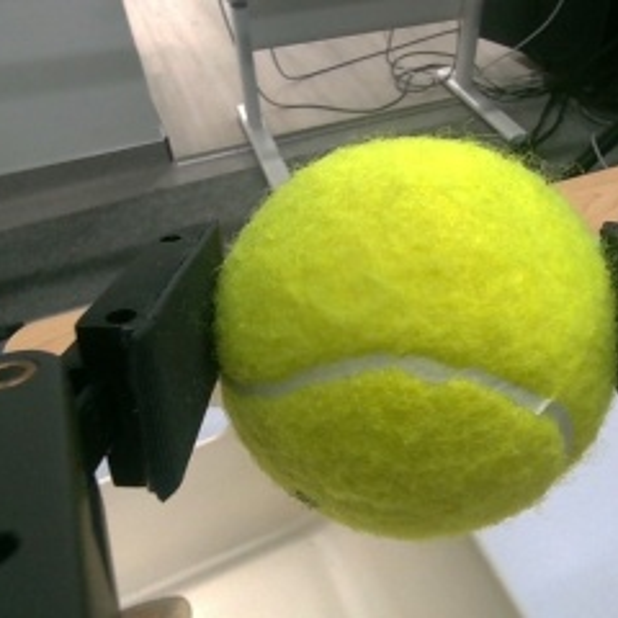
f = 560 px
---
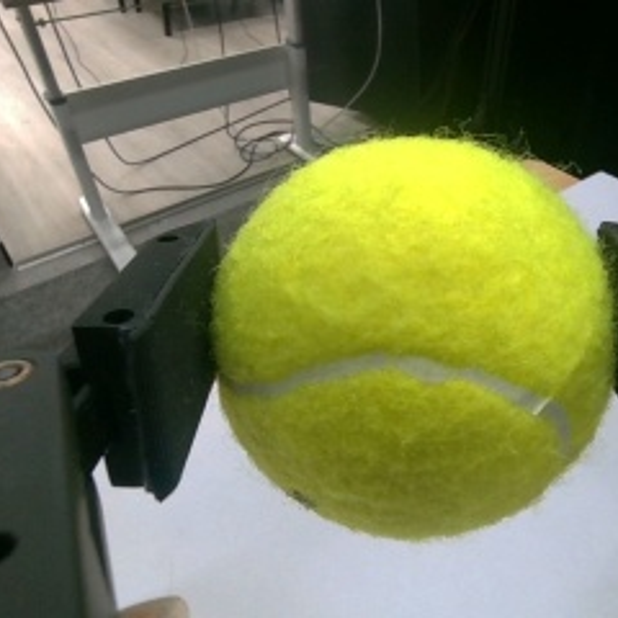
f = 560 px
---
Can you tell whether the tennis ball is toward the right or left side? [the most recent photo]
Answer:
right
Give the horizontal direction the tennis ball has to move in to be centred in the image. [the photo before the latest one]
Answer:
left
